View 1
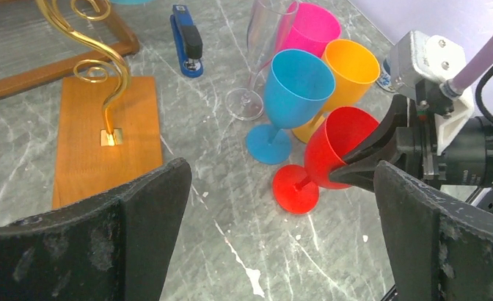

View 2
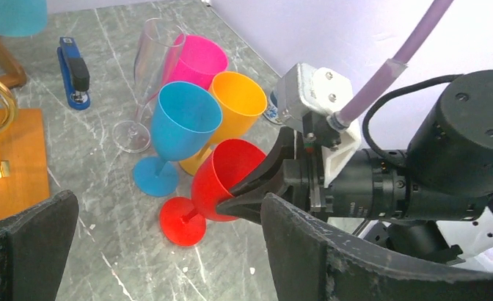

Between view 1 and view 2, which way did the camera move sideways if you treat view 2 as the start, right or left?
left

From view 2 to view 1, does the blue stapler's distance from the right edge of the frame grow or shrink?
shrink

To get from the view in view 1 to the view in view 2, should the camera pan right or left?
right

